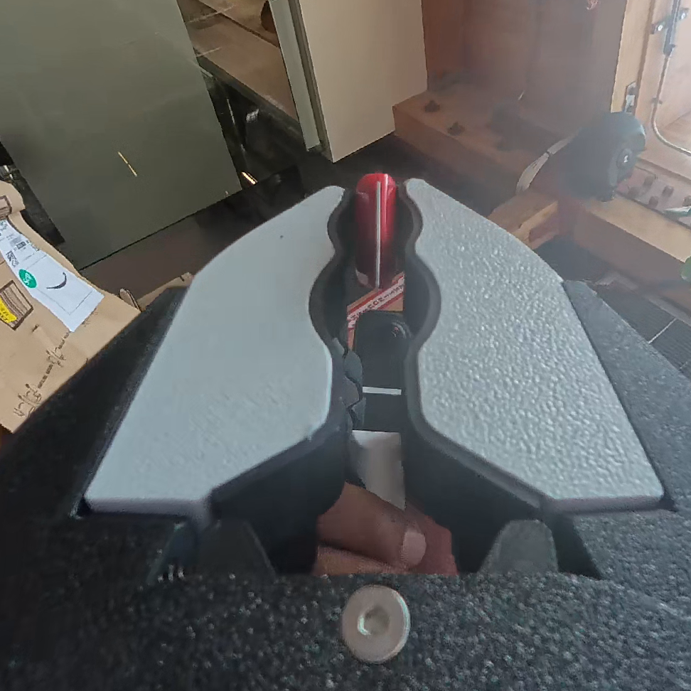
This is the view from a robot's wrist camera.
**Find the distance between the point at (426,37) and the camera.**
3103 mm

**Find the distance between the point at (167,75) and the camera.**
2561 mm

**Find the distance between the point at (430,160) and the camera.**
3358 mm

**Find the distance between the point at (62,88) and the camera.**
2373 mm

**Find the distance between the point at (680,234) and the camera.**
2266 mm

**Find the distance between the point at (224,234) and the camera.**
3556 mm

